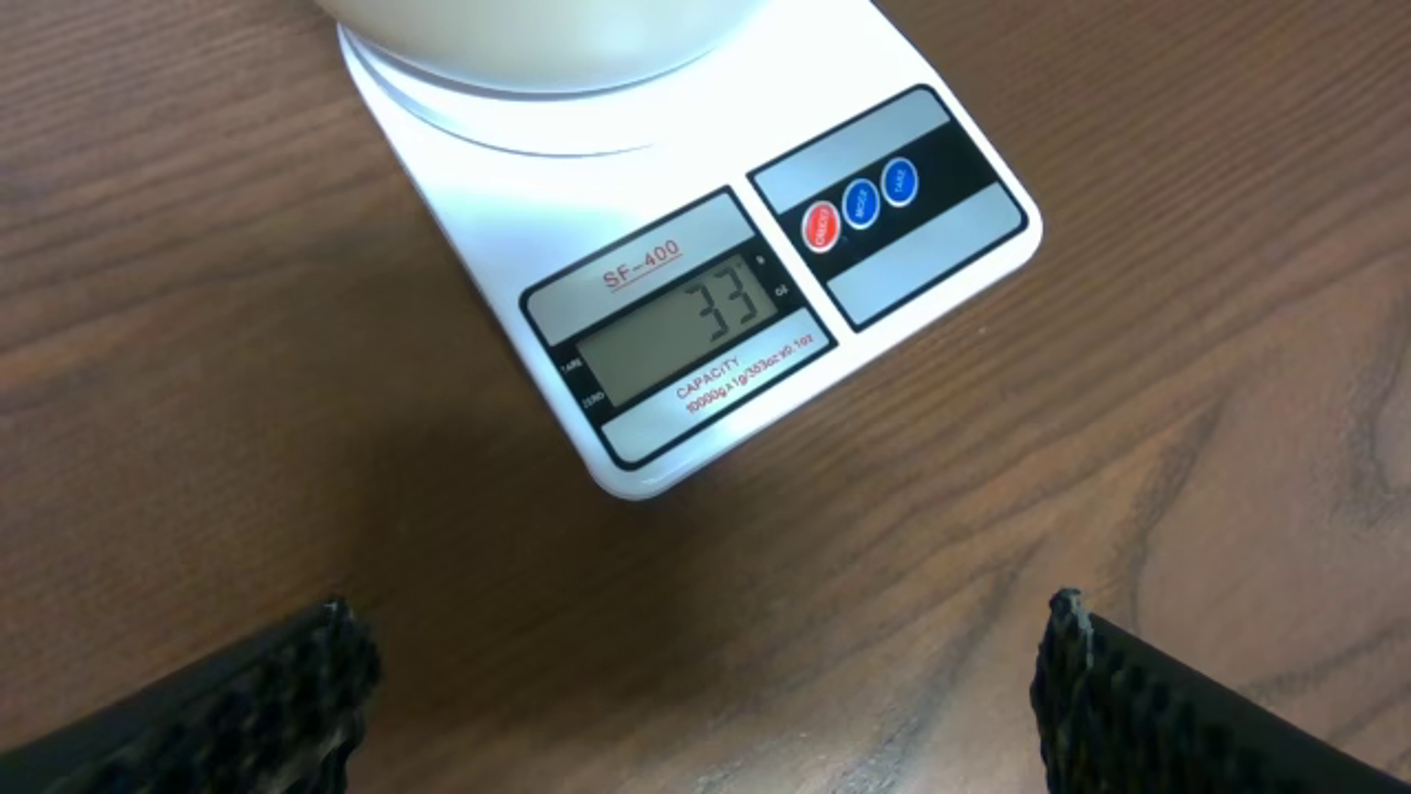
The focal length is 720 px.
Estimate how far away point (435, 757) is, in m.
0.17
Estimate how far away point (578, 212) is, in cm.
19.4
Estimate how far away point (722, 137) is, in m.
0.20
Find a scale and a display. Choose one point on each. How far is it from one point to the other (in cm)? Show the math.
Scale: at (722, 221), depth ~ 19.7 cm
Display: at (717, 305), depth ~ 19.1 cm
Offset in the image plane ~ 2.4 cm
Depth offset = 19.7 - 19.1 = 0.6 cm
Straight-line distance = sqrt(offset in the image plane**2 + depth offset**2) = sqrt(2.4**2 + 0.6**2) = 2.5 cm
